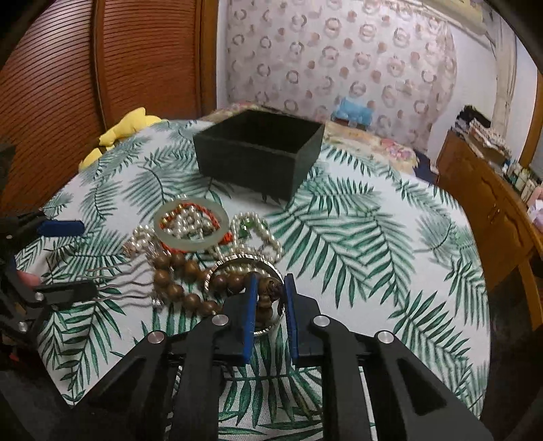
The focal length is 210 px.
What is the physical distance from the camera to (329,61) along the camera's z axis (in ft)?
4.647

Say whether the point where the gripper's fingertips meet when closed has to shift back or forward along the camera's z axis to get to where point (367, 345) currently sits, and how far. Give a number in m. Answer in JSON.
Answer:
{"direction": "back", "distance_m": 0.063}

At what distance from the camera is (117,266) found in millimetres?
159

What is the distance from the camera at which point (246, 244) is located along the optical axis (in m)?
0.186

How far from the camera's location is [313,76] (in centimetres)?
157.4

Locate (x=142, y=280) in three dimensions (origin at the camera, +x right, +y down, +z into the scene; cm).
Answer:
(-11.1, 4.5, 15.3)

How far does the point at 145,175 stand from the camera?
25.9cm

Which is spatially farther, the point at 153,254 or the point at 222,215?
the point at 222,215

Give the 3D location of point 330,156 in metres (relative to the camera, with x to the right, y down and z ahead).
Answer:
(0.094, -0.113, 0.307)

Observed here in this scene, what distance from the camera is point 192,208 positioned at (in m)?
0.198

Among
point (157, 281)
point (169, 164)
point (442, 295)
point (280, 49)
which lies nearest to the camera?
point (157, 281)

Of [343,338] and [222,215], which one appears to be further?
[222,215]

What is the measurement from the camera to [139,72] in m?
0.666

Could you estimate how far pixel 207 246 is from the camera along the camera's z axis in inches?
6.48

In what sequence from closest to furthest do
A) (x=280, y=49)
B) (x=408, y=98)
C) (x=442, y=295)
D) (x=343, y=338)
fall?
(x=343, y=338) → (x=442, y=295) → (x=408, y=98) → (x=280, y=49)

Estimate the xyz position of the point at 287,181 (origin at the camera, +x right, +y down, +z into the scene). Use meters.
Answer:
(0.018, -0.048, 0.206)

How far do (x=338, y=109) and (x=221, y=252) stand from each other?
204.3 cm

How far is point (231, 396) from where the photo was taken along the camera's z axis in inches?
3.99

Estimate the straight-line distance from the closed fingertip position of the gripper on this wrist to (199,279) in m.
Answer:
0.056

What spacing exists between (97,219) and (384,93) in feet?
7.072

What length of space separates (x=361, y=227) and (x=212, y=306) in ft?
0.538

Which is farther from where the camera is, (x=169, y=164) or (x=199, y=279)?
(x=169, y=164)

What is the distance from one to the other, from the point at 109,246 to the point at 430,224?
382mm

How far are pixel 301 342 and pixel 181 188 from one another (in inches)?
8.94

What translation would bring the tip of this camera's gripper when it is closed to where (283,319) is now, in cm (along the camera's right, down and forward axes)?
(0.9, 2.9, 1.1)

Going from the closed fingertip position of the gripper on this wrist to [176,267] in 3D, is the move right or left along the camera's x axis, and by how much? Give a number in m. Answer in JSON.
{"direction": "left", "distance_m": 0.075}

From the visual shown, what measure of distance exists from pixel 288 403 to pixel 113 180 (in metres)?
0.353
